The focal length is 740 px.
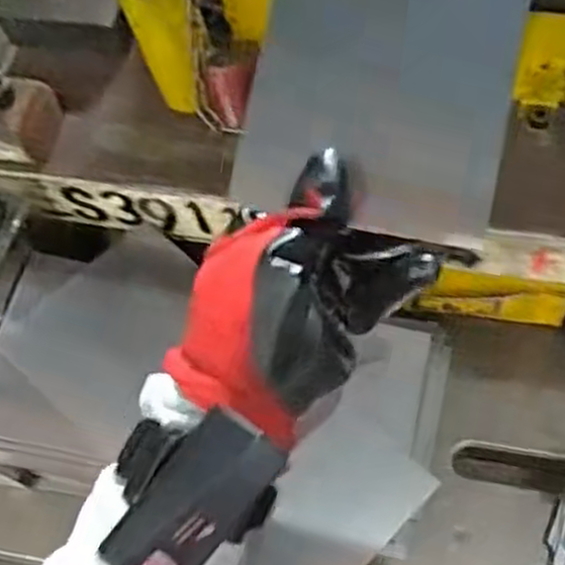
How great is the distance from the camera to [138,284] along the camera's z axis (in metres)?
0.503

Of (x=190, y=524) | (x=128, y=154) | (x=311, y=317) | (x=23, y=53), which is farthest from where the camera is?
(x=23, y=53)

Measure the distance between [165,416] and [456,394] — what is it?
25.6cm

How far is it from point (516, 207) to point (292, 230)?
7.10 inches

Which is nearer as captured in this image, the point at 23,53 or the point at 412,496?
the point at 412,496

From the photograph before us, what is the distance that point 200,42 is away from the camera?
46.5 centimetres

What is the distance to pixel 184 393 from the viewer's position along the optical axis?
0.307 m

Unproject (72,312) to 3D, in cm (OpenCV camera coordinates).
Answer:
(-12.6, 2.2, 48.6)

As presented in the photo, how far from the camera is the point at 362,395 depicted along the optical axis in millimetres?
446

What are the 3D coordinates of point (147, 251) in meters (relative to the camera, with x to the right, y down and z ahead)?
(-0.083, -0.017, 0.506)

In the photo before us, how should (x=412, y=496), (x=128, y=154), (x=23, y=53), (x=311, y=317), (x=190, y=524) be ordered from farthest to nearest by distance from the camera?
(x=23, y=53)
(x=128, y=154)
(x=412, y=496)
(x=311, y=317)
(x=190, y=524)

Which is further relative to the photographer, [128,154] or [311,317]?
[128,154]

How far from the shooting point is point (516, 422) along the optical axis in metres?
0.480

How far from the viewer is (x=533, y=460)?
0.489m

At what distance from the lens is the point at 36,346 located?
0.481 metres

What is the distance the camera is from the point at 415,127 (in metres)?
0.402

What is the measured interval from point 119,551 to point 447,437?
0.284 m

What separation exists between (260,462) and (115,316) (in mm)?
253

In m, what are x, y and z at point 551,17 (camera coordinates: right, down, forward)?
(0.151, -0.146, 0.418)

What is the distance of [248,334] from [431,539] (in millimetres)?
244

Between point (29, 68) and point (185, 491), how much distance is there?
1.289 ft

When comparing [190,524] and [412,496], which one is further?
[412,496]

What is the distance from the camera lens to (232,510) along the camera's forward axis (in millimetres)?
267
